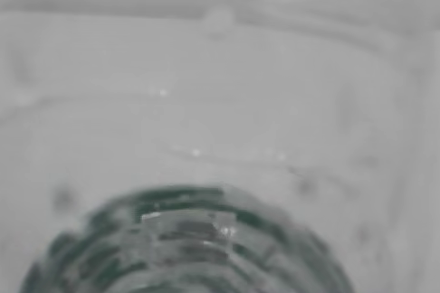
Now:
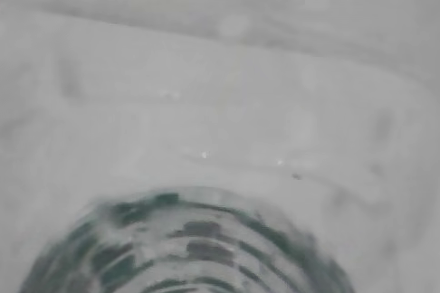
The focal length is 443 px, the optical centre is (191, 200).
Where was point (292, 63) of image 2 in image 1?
[257, 32]
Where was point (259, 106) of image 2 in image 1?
[217, 90]
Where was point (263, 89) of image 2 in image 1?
[221, 67]
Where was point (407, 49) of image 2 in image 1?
out of view
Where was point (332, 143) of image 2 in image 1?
[319, 129]
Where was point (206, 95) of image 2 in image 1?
[149, 83]
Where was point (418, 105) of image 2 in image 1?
[423, 66]
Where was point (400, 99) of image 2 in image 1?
[398, 62]
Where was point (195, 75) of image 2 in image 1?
[133, 59]
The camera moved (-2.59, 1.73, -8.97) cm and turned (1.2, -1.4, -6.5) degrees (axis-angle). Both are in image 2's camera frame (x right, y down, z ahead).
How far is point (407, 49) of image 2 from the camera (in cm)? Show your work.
In image 1: out of view, so can't triangulate
Depth by eye: about 43.1 cm
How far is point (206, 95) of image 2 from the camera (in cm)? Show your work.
In image 1: (149, 83)
Lens distortion: small
Corrected for the turn = (149, 83) rotated by (-1.2, 1.4, 6.5) degrees = (173, 90)
Parallax in x = 173 - 206 = -33 px
Pixels from centre = 173 - 191 = -18 px
Depth = (focal length * move right - pixels from centre * move ahead) / parallax = (443 * (-2.59) - (-18) * (-8.97)) / (-33) = (-1147.37 - 161.46) / (-33) = -1308.83 / (-33) = 39.7 cm
